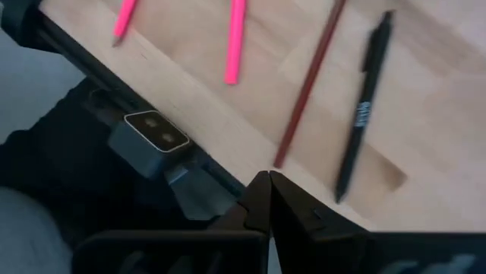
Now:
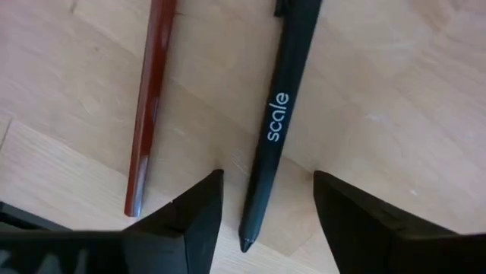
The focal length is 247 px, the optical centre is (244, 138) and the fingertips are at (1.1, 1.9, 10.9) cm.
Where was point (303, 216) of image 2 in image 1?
[380, 184]
